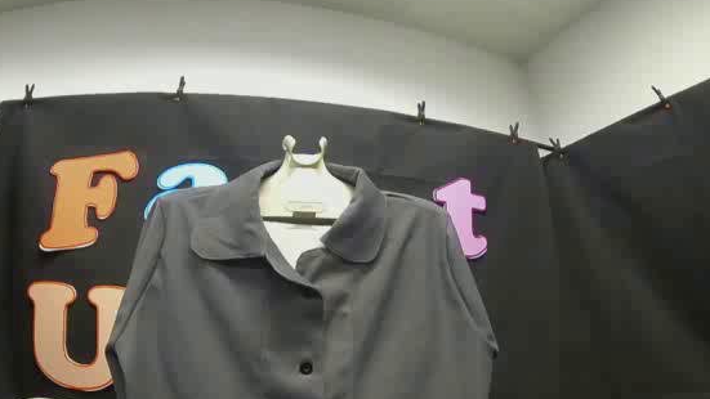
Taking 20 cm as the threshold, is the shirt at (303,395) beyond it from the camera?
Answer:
yep
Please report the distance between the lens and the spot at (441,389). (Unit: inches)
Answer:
Roughly 16.6 in from the viewpoint.
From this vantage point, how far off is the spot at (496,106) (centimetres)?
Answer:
It's roughly 224.4 cm from the lens.
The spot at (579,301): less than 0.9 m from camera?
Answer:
nope
